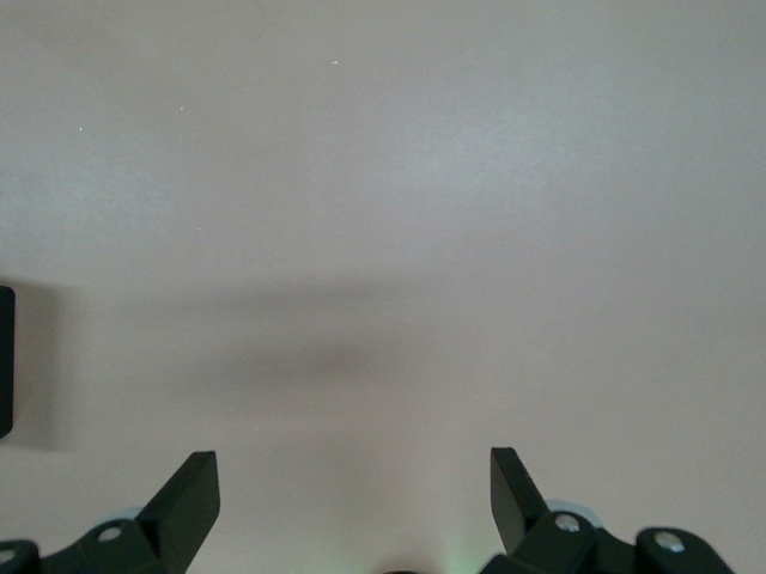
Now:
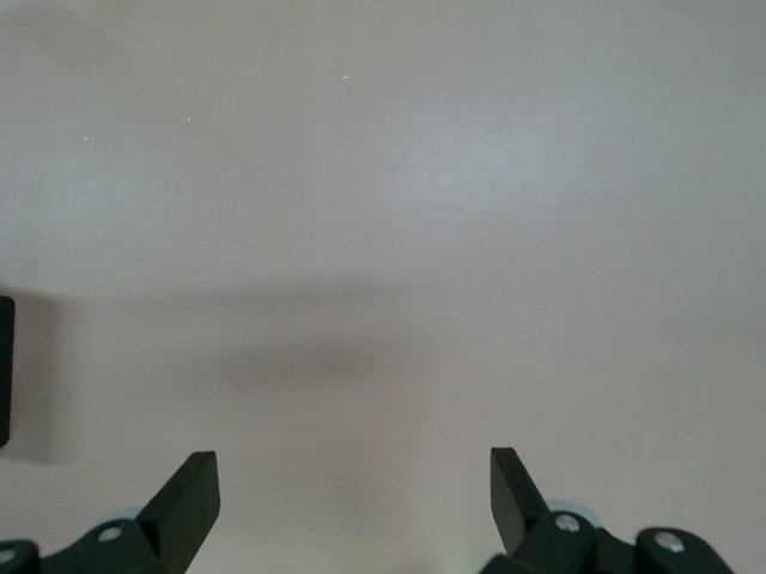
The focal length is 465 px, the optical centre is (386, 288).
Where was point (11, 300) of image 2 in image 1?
[11, 290]
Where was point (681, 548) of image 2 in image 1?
on the gripper
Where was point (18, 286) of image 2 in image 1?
[17, 276]
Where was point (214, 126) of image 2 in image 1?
[207, 114]
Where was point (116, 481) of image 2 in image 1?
[118, 467]
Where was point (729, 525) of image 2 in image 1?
[723, 502]
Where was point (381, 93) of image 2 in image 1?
[371, 78]
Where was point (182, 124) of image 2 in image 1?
[175, 113]
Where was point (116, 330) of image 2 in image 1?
[115, 318]
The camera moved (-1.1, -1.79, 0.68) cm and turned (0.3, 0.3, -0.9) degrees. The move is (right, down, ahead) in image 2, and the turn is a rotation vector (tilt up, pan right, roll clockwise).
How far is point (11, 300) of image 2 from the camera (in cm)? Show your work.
Same point in image 1: (11, 290)
Lens distortion: small
With the camera's turn undone = (11, 290) rotated by (-0.3, -0.3, 0.9) degrees = (7, 287)
Shift in y = 287 - 300 = -13 px
Pixels from centre = 287 - 288 = -1 px
Depth = (focal length * move down - pixels from centre * move ahead) / shift = (465 * (-1.79) - (-1) * 0.68) / (-13) = (-832.35 - (-0.68)) / (-13) = -831.67 / (-13) = 64.0 cm
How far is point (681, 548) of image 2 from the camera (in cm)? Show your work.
Same point in image 1: it moves with the camera, so can't triangulate
Estimated depth ≈ 9.2 cm
